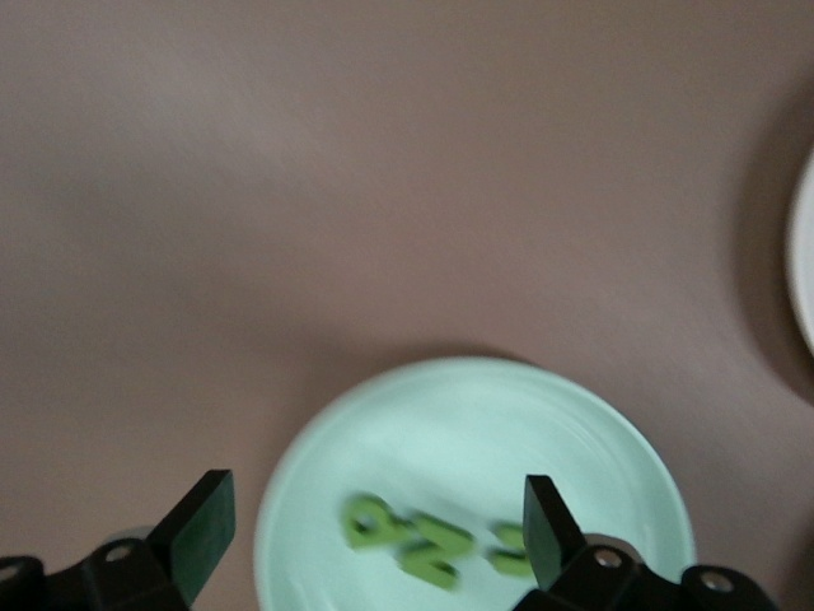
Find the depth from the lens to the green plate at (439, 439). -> 9.2 in
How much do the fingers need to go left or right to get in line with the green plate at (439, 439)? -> right 0.9 in
